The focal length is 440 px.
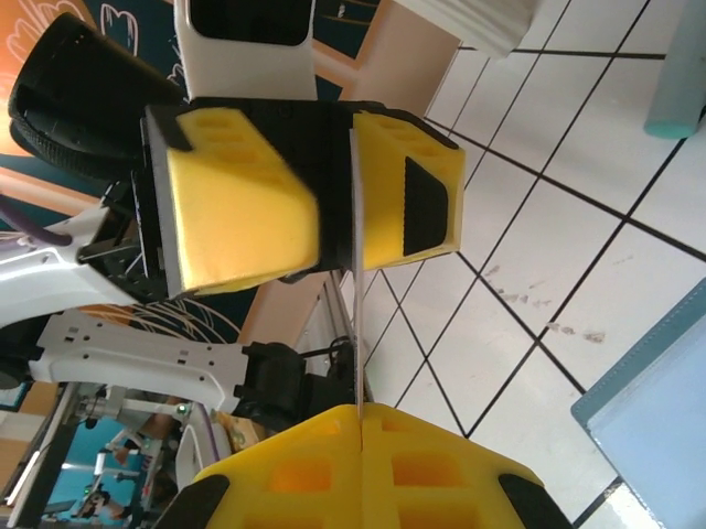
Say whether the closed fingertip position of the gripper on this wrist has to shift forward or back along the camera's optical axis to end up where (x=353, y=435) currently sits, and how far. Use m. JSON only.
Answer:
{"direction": "back", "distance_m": 0.018}

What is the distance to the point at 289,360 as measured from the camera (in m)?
0.498

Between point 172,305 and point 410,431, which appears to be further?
point 172,305

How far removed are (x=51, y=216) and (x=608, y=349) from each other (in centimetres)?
70.5

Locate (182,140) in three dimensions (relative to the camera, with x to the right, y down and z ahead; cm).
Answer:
(-4.1, -3.1, 10.5)

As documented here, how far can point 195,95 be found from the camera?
0.158 meters

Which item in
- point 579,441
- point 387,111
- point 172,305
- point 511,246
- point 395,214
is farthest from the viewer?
point 172,305

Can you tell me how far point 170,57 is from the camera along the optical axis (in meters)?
0.589

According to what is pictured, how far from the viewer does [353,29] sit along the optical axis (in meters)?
0.628

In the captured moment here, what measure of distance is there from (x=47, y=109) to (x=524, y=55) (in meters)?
0.420

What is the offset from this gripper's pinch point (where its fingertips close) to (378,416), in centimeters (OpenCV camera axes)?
(0.3, -0.6, -1.0)

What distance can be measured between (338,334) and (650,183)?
482 mm

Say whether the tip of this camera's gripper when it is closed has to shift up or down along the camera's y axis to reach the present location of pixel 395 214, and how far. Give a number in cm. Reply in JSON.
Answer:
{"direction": "up", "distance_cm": 5.1}

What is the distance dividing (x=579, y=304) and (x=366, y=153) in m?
0.212

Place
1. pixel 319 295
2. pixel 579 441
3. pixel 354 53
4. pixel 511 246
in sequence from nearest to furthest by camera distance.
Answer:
1. pixel 579 441
2. pixel 511 246
3. pixel 354 53
4. pixel 319 295

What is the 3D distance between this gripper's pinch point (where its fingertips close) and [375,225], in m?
0.071

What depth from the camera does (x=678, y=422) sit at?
19.9 centimetres

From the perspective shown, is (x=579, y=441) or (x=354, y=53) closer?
(x=579, y=441)

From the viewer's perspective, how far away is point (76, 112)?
19.1cm

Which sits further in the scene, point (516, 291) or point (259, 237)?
point (516, 291)

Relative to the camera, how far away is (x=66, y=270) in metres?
0.278

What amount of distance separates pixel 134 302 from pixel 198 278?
0.702 feet

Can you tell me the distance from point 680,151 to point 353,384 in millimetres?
406

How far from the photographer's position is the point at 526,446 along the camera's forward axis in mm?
291

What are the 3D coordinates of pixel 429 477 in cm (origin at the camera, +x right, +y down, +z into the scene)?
(1.3, 3.4, 7.0)

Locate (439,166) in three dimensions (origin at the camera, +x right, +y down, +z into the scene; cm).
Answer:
(2.5, -2.9, 12.5)

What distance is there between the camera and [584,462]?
250 millimetres
